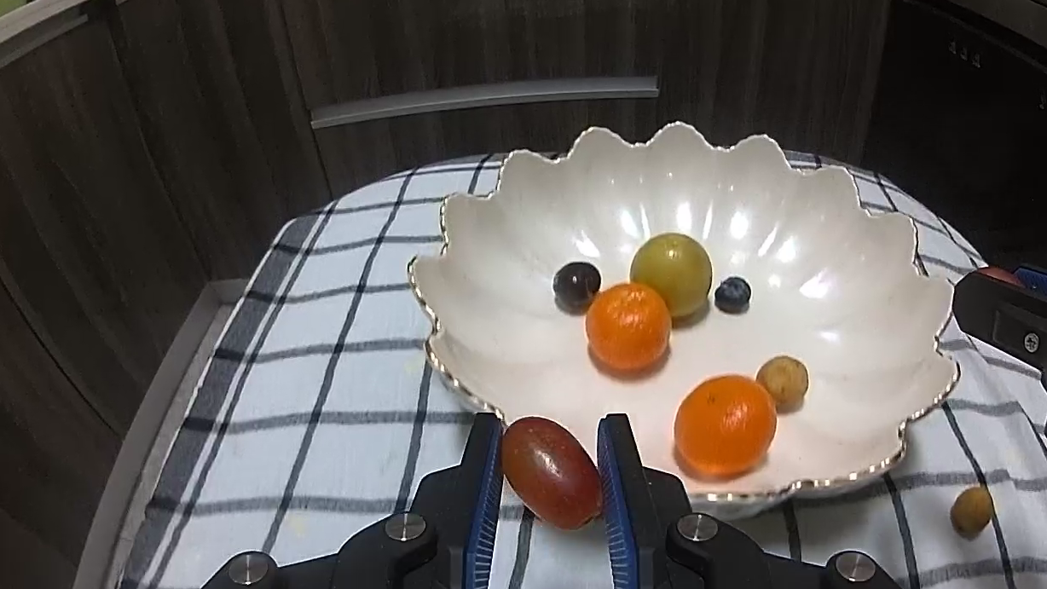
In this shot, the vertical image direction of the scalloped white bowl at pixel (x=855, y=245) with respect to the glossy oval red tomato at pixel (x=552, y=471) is up.
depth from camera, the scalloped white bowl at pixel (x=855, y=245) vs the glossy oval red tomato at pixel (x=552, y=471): farther
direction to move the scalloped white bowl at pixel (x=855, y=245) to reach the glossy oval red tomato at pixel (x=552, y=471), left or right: left
